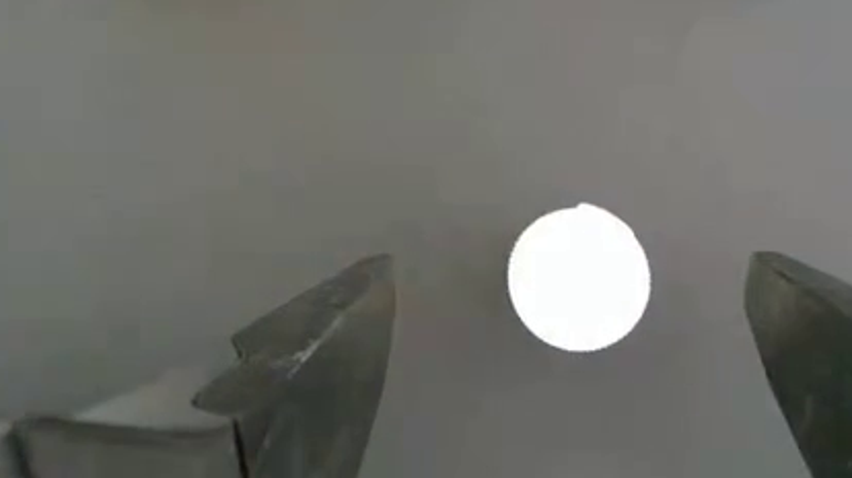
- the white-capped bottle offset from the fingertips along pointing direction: 1.6 cm
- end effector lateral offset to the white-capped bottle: 0.4 cm to the right
